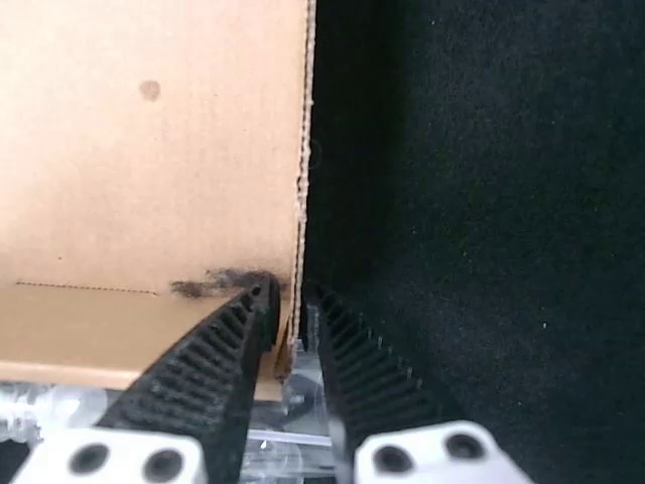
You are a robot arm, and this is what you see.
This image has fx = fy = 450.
distance camera to the spot at pixel (121, 193): 0.14 m
depth at the spot at pixel (600, 465): 0.17 m
3D distance between the spot at pixel (216, 325) and the spot at pixel (507, 409): 0.11 m
the spot at pixel (512, 212) z-depth: 0.15 m
more distant: the spot at pixel (162, 120) or the spot at pixel (507, 409): the spot at pixel (507, 409)
sensor-to-spot at pixel (107, 273) distance: 0.15 m
viewer distance to the spot at pixel (216, 325): 0.11 m
